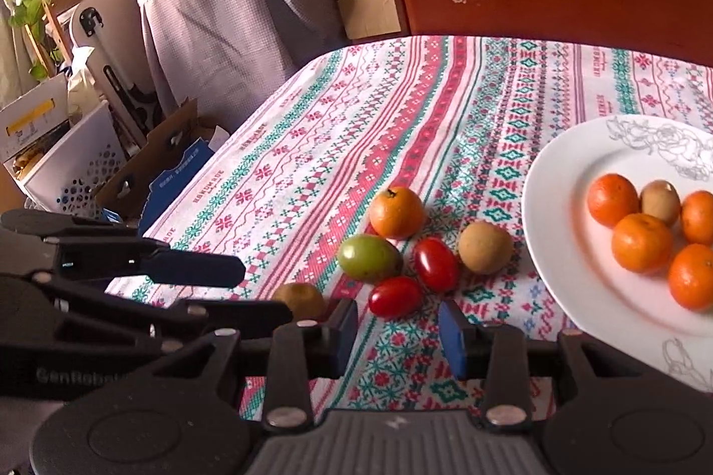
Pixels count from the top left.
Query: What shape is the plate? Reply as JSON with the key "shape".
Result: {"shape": "round"}
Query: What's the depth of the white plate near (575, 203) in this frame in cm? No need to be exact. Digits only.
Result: 21
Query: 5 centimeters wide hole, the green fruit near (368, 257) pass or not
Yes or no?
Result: yes
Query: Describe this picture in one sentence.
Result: A black gripper reaches over a patterned tablecloth with small orange, red, green and brown fruits on it, next to a white plate holding more orange and brown ones.
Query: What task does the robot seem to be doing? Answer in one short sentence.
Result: It seems to be sorting small fruits between the tablecloth and a plate.
